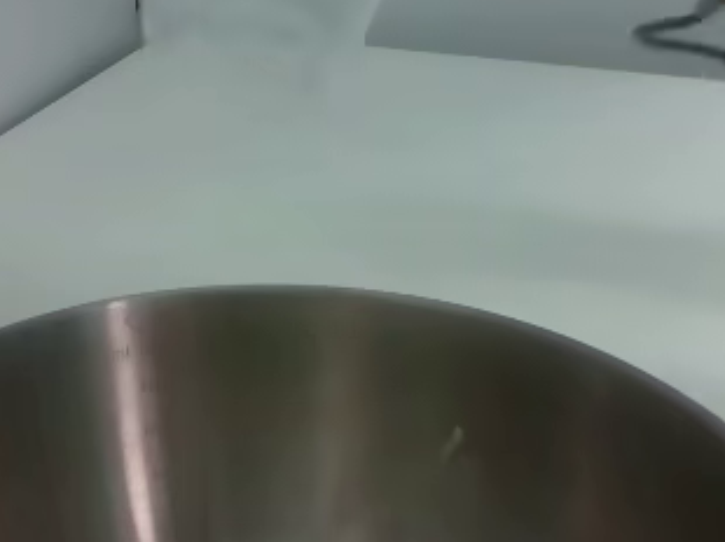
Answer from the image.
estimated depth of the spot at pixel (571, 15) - 86.9 cm.
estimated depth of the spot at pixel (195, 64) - 84.0 cm.
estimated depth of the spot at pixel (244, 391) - 39.8 cm.
